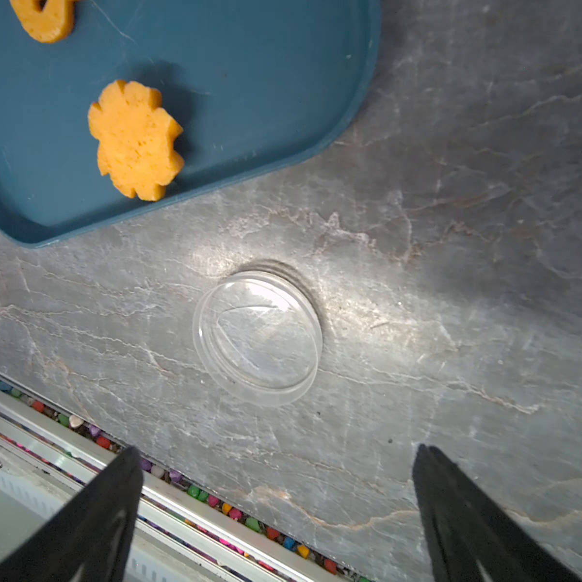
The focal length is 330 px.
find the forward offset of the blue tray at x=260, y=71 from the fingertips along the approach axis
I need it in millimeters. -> Approx. 78 millimeters.
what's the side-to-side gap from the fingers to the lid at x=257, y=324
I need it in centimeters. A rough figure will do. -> It comes to 1 centimeter left.
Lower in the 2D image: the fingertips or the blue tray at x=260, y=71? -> The fingertips are lower in the 2D image.
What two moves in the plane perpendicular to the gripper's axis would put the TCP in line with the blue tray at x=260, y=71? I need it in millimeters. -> You'd move 8 millimeters to the left and 99 millimeters up.
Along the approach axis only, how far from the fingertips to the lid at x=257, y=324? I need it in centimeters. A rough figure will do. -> Approx. 8 centimeters.
